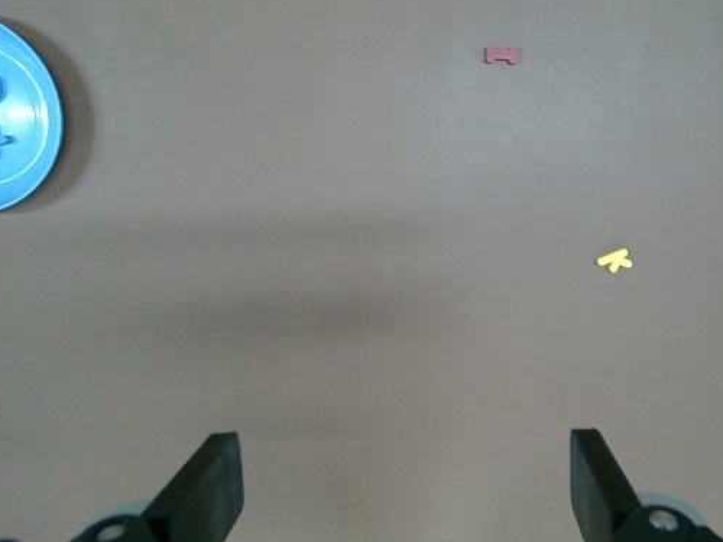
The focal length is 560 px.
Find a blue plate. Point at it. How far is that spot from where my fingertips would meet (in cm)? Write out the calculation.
Where the fingertips would meet: at (407, 438), depth ≈ 16.4 cm
Blue plate: at (20, 159), depth ≈ 56.6 cm
Ahead = object depth − fingertip depth = 56.6 − 16.4 = 40.2 cm
Right of the fingertips ≈ -42.2 cm
Down from the fingertips ≈ -13.7 cm
Straight-line distance = √(ahead² + right² + down²) = √(40.2² + (-42.2)² + (-13.7)²) = 59.9 cm
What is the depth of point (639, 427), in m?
0.637
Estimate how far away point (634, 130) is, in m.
0.583
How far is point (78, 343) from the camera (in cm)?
61.0
